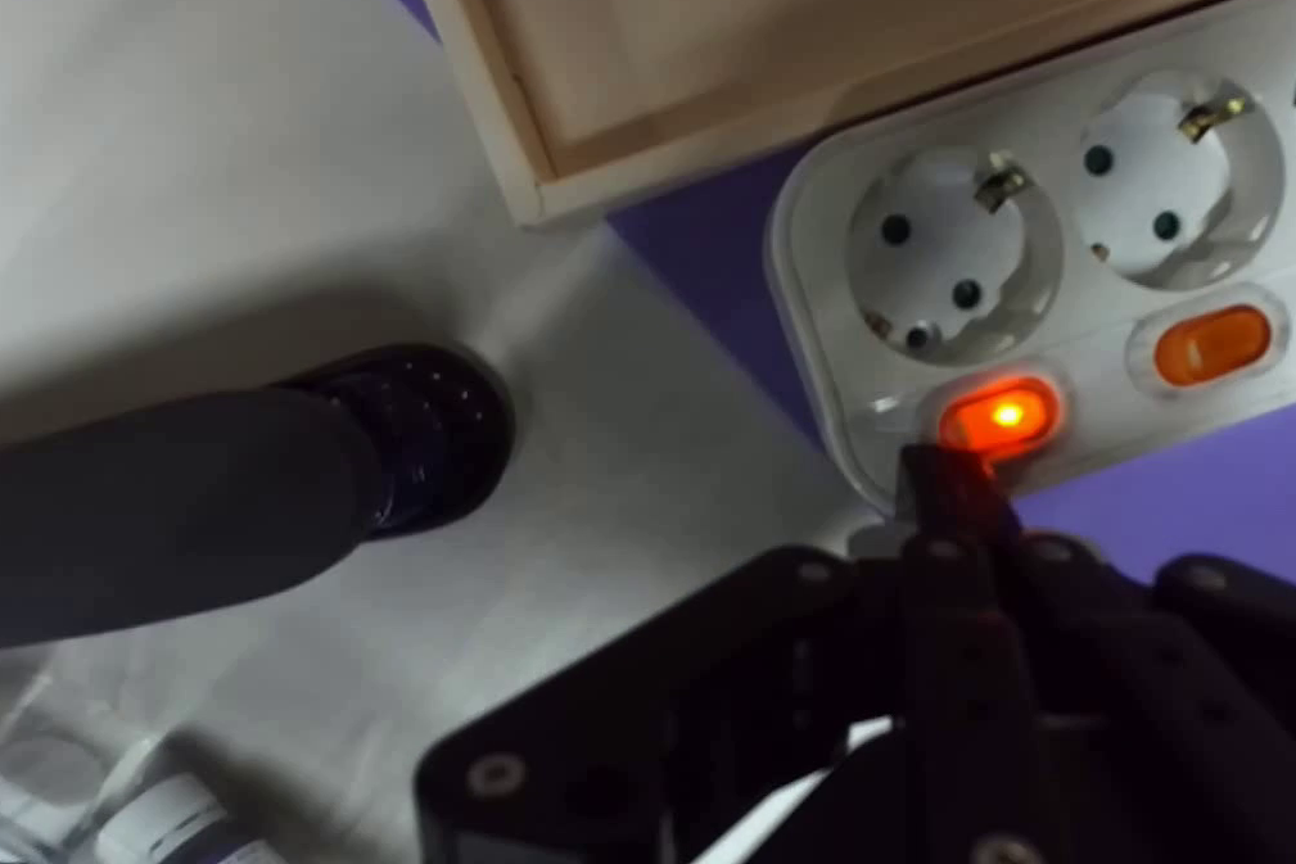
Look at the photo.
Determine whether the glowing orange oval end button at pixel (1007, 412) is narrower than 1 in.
yes
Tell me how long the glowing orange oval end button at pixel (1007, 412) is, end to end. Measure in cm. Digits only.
2.3
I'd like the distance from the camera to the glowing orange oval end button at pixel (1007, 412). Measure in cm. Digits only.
17.1
